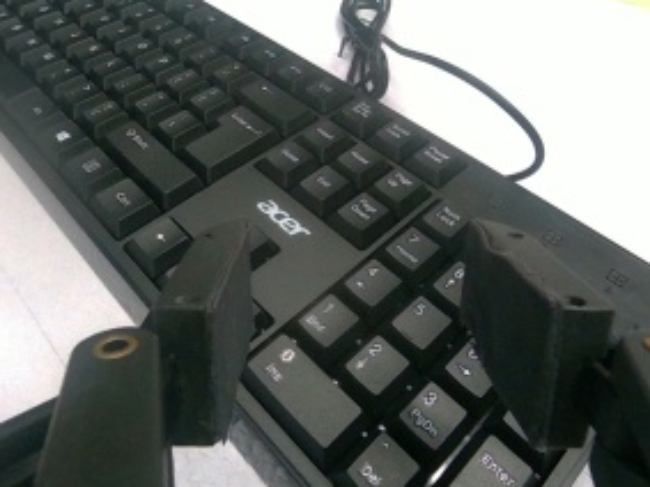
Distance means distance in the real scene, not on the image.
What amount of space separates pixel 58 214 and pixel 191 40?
0.11 m

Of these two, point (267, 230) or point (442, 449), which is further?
point (267, 230)

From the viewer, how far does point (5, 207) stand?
0.645 feet

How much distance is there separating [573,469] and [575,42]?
268 mm

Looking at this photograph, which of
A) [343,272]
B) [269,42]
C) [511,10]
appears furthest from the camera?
[511,10]

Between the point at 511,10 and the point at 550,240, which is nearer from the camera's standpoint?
the point at 550,240

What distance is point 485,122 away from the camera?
0.799 ft

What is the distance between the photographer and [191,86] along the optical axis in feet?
0.71

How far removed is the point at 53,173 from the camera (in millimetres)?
188

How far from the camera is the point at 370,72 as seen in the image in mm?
235

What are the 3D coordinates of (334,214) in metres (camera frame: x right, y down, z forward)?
(0.003, -0.010, 0.175)

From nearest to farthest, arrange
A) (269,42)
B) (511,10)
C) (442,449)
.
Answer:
1. (442,449)
2. (269,42)
3. (511,10)

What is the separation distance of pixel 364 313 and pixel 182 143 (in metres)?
0.10

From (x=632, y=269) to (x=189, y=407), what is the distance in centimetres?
15.2

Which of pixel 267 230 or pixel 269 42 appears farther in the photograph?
pixel 269 42

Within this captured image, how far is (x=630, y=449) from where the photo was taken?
65 mm

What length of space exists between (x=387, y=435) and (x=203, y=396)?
71mm

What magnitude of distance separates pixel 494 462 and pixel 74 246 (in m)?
0.16

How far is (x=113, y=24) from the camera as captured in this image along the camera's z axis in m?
0.25

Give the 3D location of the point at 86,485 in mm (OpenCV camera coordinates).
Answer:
(-23, 23, 48)

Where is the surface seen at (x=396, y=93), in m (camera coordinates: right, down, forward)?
(0.037, -0.078, 0.256)

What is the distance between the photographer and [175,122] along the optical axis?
201mm

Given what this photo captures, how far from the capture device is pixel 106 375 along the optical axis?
0.206 ft
